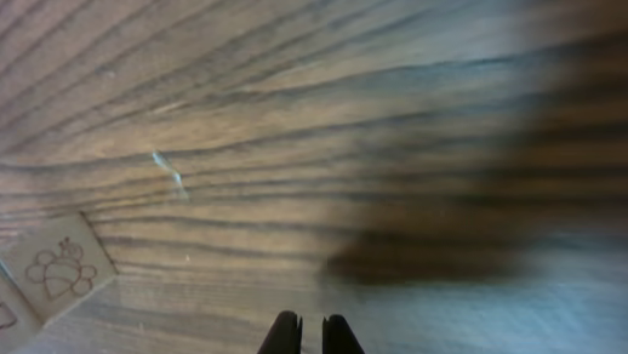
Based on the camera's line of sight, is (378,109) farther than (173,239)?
No

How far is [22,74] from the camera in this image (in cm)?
13.2

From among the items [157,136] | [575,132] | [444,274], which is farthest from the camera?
[157,136]

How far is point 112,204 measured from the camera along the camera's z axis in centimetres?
14.0

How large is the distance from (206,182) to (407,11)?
0.071 m

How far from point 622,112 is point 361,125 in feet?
0.147

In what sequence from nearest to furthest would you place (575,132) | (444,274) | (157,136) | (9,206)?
(575,132), (444,274), (157,136), (9,206)

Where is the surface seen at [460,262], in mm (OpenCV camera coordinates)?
(32, 19, 86)

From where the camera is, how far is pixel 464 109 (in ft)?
0.237

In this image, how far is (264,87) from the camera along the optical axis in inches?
3.56

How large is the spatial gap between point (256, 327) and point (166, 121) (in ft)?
0.239

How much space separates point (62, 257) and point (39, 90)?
2.32 inches

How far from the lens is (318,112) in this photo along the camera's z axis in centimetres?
8.7

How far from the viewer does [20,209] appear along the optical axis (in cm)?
17.6

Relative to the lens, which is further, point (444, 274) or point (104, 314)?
point (104, 314)

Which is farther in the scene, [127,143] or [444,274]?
[127,143]

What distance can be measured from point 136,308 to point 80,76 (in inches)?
3.84

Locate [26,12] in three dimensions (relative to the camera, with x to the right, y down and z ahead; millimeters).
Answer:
(-84, -48, 118)

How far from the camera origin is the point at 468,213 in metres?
0.080

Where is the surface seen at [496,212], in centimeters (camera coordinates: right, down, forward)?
(3.6, 0.7, 7.7)

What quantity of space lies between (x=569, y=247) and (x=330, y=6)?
6.5 cm

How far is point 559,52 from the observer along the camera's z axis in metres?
0.062

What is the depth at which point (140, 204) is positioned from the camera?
0.132 meters
